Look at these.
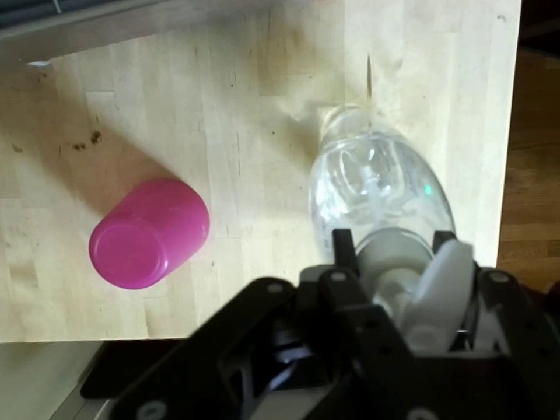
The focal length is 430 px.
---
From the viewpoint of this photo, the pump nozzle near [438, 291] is 123 millimeters away.
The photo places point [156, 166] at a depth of 377 millimeters.
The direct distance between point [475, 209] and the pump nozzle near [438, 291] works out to 277 millimeters.
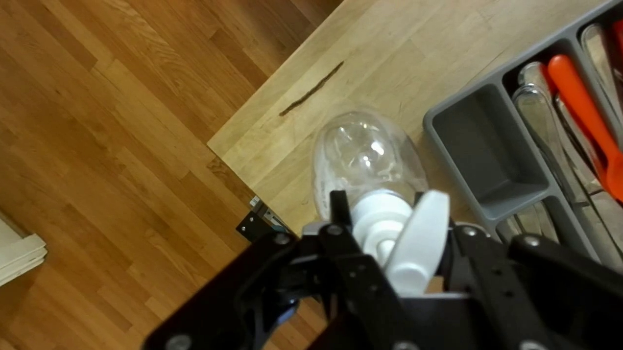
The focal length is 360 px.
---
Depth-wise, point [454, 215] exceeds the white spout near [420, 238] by 242 millimeters.
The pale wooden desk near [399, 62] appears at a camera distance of 346 millimeters.
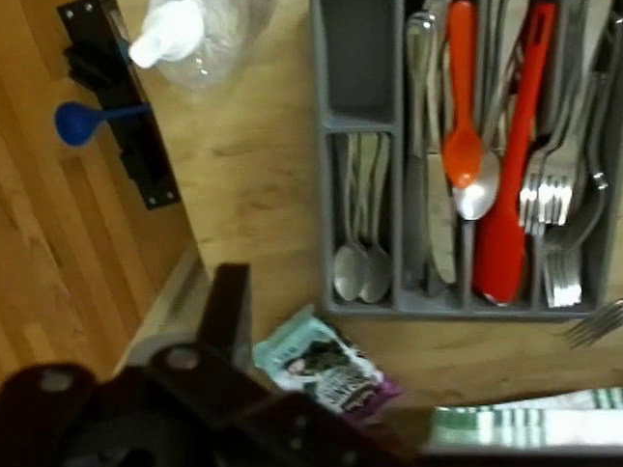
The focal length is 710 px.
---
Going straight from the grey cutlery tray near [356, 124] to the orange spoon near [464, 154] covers 96 millimeters.
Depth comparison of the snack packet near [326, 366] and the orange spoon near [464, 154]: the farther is the snack packet.
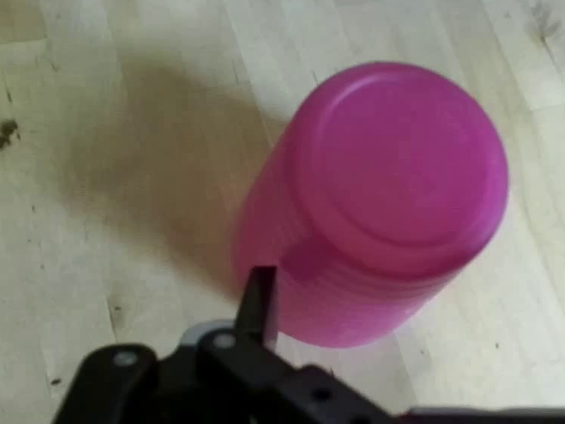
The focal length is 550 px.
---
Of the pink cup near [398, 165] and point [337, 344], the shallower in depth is the pink cup near [398, 165].
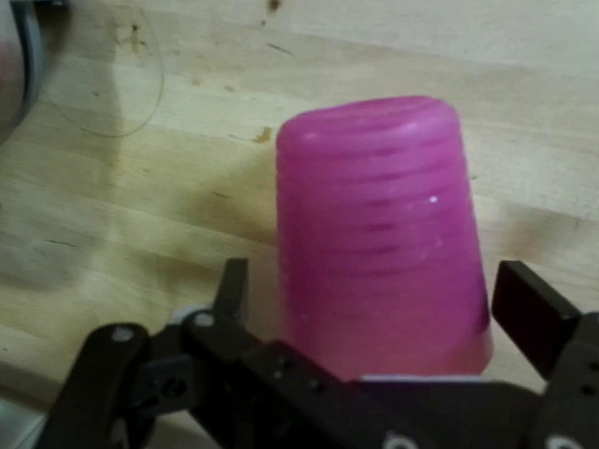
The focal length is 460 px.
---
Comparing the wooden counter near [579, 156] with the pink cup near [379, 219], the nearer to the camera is the pink cup.
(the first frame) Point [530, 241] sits 1299 millimeters from the camera.
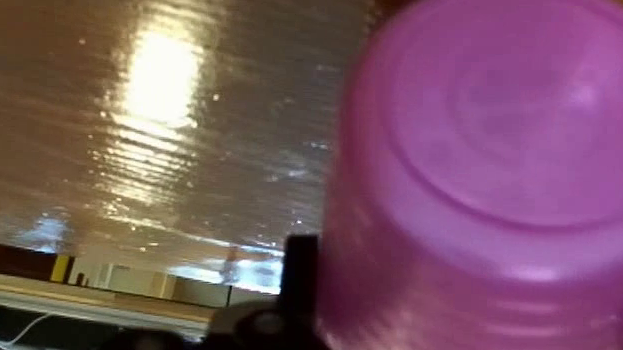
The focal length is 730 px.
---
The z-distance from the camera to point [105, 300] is 1956 millimeters.
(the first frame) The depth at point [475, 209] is 368 millimeters.
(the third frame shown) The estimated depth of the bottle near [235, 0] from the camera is 453 millimeters.
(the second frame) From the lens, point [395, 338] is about 71 millimeters away.
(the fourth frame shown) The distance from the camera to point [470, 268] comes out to 216 millimeters.
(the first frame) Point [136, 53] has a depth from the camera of 353 millimeters.
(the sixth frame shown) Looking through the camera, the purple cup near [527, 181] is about 122 millimeters away.
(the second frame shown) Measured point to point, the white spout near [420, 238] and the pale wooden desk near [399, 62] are 260 millimeters apart.
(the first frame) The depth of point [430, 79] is 343 millimeters.
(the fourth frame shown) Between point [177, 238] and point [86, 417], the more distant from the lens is point [177, 238].
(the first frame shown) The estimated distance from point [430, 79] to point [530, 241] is 1185 millimeters.
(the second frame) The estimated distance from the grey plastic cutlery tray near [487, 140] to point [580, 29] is 115 millimeters.
